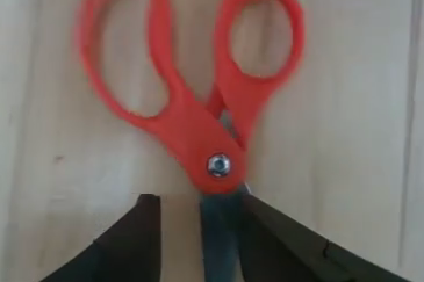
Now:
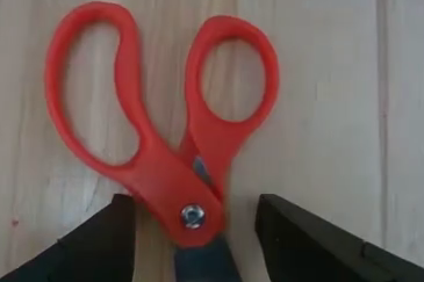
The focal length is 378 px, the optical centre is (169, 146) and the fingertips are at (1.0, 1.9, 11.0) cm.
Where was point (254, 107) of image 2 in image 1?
[281, 63]
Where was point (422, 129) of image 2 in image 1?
out of view
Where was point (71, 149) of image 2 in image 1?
[103, 100]
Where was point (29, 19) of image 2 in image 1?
out of view
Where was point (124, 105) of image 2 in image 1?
[154, 57]
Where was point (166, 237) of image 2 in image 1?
[193, 184]
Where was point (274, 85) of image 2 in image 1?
[301, 40]
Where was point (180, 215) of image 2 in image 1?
[207, 164]
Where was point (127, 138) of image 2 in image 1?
[158, 94]
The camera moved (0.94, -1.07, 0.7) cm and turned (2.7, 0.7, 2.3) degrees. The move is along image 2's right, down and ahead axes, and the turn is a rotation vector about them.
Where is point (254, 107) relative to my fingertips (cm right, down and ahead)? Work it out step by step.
Same point in image 1: (281, 63)
Lens distortion: small
Corrected for the turn = (281, 63) rotated by (-2.7, -0.7, -2.3) degrees = (272, 77)
Disparity in y = 77 - 107 = -30 px
Pixels from centre = 77 - 146 = -69 px
Depth = (focal length · move down - pixels from centre · move ahead) / disparity = (378 · (-1.07) - (-69) · 0.7) / (-30) = (-404.46 - (-48.3)) / (-30) = -356.16 / (-30) = 11.9 cm
Right of the camera = (x - centre x) · depth / focal length = (254 - 169) · 11.9 / 378 = 2.7 cm
Down from the camera = (y - centre y) · depth / focal length = (107 - 146) · 11.9 / 378 = -1.2 cm
Offset = (right, down, depth) - fingertips = (2.7, -1.2, 11.9) - (1.0, 1.9, 11.0) = (1.7, -3.1, 0.9) cm
Between the fingers? no
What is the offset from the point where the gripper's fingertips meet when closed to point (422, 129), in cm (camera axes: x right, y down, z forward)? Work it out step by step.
Same point in image 1: out of view, so can't triangulate
Depth ≈ 10.7 cm
Right of the camera = (x - centre x) · depth / focal length = (422 - 169) · 10.7 / 378 = 7.2 cm
Down from the camera = (y - centre y) · depth / focal length = (129 - 146) · 10.7 / 378 = -0.5 cm
Offset = (right, down, depth) - fingertips = (7.2, -0.5, 10.7) - (1.0, 1.9, 11.0) = (6.2, -2.4, -0.3) cm
Between the fingers? no
